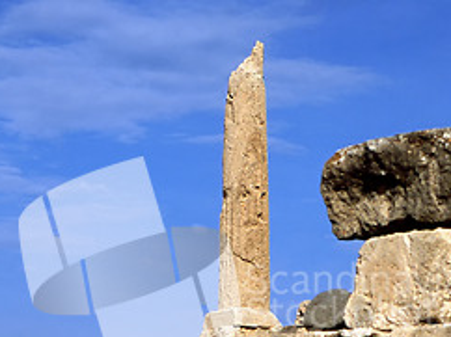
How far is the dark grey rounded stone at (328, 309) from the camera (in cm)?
501.6
